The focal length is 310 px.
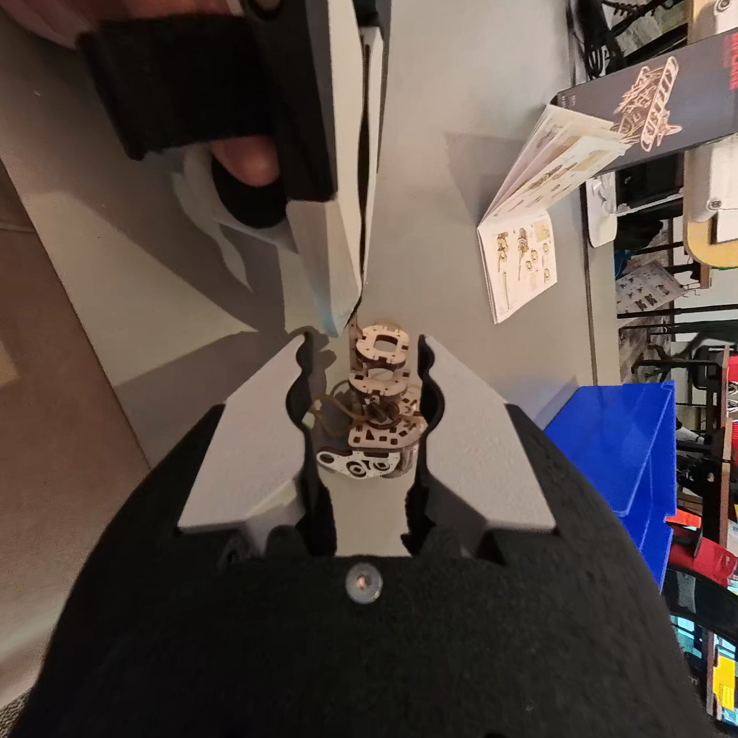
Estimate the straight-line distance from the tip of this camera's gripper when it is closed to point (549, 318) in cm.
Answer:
33.1

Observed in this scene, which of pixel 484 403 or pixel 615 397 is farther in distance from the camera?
pixel 615 397

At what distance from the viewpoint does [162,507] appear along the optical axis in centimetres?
6.5

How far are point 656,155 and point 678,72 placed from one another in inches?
2.88

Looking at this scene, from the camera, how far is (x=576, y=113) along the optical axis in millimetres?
210

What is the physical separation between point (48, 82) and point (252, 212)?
8.3 cm

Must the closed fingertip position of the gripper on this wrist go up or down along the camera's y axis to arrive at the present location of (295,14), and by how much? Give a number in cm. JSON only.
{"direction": "up", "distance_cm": 4.8}

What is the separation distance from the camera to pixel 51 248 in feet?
0.346

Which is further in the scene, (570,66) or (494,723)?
(570,66)

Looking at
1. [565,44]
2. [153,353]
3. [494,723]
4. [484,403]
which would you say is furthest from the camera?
[565,44]

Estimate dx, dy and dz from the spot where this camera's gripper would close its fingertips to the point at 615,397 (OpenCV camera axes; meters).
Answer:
(0.323, 0.053, 0.252)

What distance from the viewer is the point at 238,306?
0.146 meters

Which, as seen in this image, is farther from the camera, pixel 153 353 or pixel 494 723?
pixel 153 353

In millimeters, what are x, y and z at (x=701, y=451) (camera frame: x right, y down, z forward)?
(2233, 552, 2081)

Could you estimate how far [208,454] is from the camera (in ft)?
0.252

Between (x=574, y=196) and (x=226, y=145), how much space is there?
0.511 meters

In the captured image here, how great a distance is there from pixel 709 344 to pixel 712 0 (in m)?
5.594

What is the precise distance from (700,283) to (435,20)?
2.217 m

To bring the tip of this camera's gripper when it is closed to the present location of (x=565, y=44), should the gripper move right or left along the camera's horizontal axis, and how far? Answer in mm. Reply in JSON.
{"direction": "right", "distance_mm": 254}

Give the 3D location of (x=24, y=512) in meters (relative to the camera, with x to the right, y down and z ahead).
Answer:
(-0.123, 0.051, 0.110)

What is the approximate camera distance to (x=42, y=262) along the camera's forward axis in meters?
0.106

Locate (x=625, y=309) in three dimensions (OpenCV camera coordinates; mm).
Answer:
(1638, -381, 1974)

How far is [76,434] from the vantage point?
0.368 ft

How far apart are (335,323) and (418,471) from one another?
71mm

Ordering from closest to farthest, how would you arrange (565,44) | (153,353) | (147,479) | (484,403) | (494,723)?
(494,723) → (147,479) → (484,403) → (153,353) → (565,44)

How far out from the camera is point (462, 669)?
4.1cm

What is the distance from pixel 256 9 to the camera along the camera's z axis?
0.056 metres
